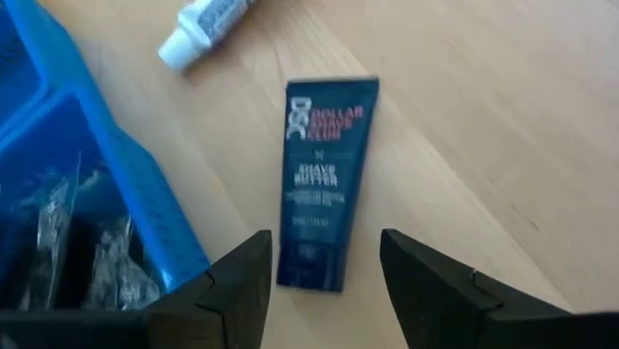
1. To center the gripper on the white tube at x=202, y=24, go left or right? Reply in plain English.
With the gripper as reference, the white tube at x=202, y=24 sits to the left.
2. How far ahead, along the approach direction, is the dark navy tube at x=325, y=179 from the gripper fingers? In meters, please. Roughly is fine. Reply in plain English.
Ignoring sideways offset, the dark navy tube at x=325, y=179 is ahead of the fingertips along the gripper's axis by 0.03m.
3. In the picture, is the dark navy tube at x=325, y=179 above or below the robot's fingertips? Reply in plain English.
The dark navy tube at x=325, y=179 appears above the robot's fingertips in the picture.
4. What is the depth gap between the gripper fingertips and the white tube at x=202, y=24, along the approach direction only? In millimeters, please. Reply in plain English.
Counting only the direction the gripper points, the white tube at x=202, y=24 is ahead of the jaw tips by 90mm.
